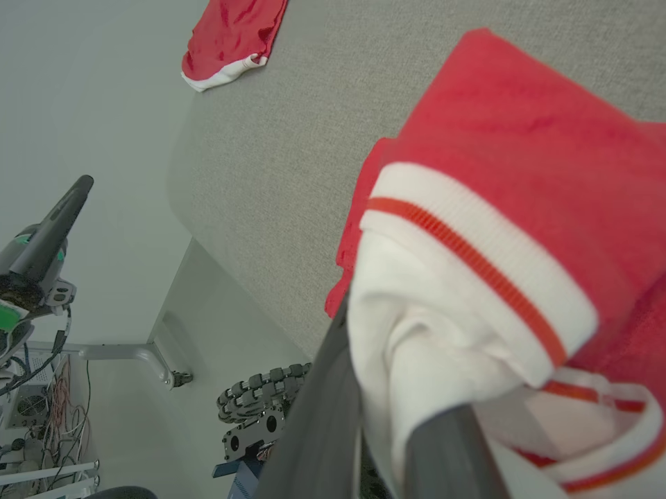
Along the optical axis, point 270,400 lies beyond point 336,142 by 26cm.
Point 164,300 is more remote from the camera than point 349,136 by 81cm.
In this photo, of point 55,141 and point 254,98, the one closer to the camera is point 254,98.
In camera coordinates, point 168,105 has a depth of 78cm.
